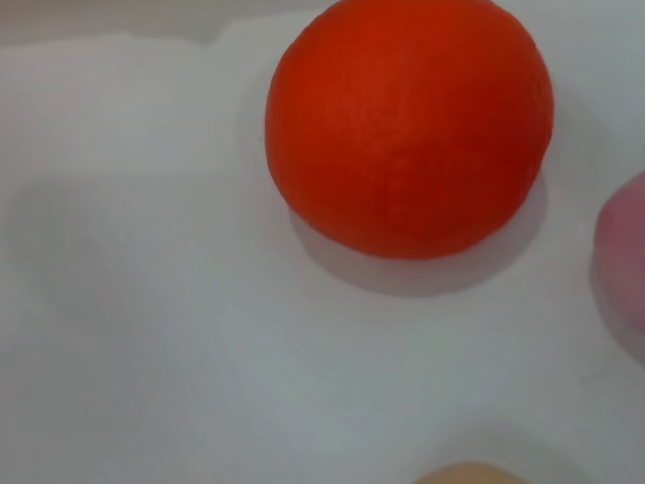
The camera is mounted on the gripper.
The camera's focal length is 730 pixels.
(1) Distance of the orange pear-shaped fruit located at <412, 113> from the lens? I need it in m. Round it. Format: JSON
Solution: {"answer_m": 0.18}
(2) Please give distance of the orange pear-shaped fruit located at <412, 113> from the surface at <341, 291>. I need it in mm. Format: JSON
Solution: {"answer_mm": 67}
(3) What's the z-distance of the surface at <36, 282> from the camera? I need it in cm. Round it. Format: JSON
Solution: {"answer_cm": 23}
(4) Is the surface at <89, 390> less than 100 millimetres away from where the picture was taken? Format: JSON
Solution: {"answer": false}
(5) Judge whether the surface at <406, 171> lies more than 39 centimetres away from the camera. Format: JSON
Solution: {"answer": false}
